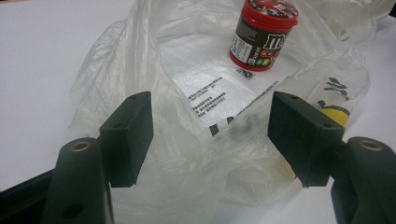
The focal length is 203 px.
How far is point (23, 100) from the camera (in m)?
0.20
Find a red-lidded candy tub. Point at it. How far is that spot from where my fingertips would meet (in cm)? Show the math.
Where the fingertips would meet: pixel (207, 103), depth: about 10.8 cm
Red-lidded candy tub: pixel (263, 33), depth: about 23.3 cm
Ahead = object depth - fingertip depth = 23.3 - 10.8 = 12.5 cm
Right of the fingertips: about 7.1 cm
Down from the fingertips: about -8.6 cm
Total distance = sqrt(ahead^2 + right^2 + down^2) = sqrt(12.5^2 + 7.1^2 + (-8.6)^2) = 16.8 cm
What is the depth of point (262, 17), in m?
0.22
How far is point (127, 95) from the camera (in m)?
0.15
